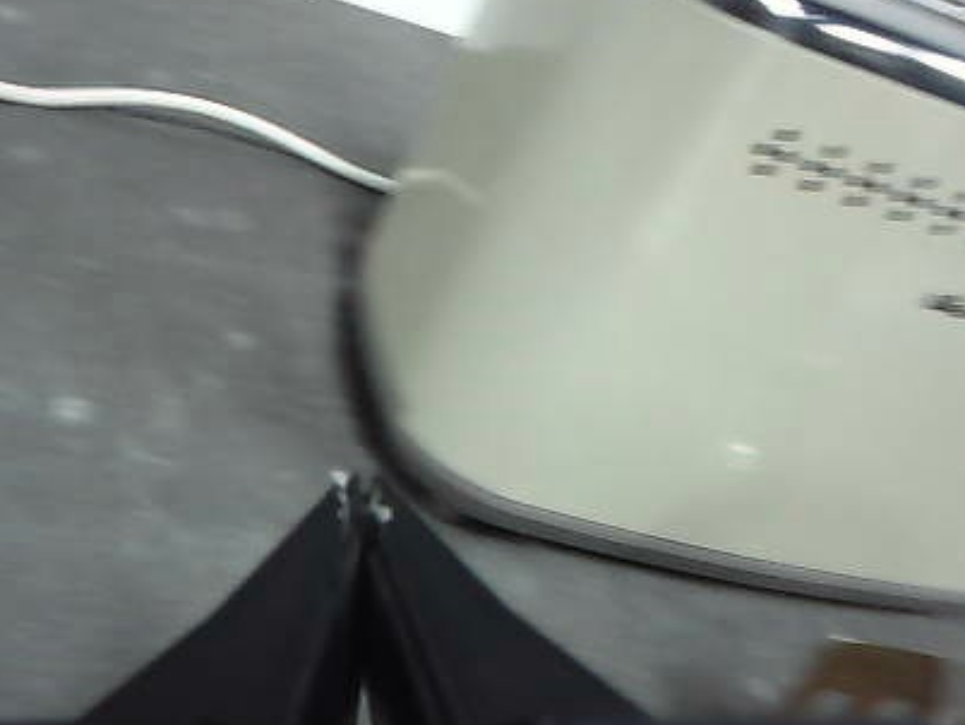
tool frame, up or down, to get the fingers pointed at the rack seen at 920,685 down
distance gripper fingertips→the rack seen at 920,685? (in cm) about 19.6 cm
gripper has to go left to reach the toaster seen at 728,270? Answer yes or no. no
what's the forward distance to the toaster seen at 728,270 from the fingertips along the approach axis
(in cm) about 14.4 cm
